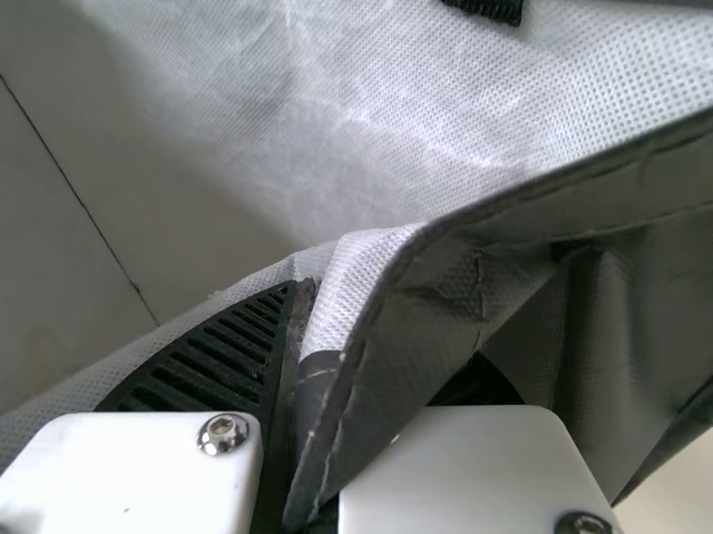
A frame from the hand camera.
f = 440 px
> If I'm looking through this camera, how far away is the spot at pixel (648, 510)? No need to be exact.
29cm.
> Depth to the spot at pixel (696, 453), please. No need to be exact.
30cm.
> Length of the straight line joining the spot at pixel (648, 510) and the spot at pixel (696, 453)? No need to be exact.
5cm.
